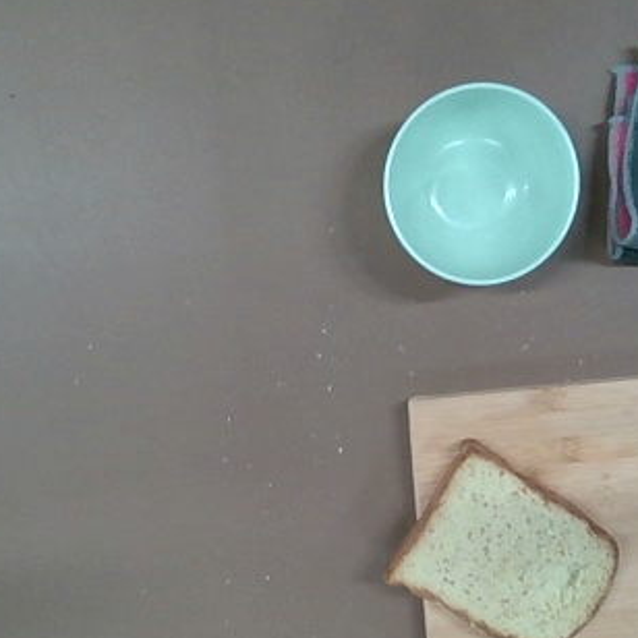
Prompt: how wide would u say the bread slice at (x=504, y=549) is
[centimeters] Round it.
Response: 14

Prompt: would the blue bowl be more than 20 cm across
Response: No

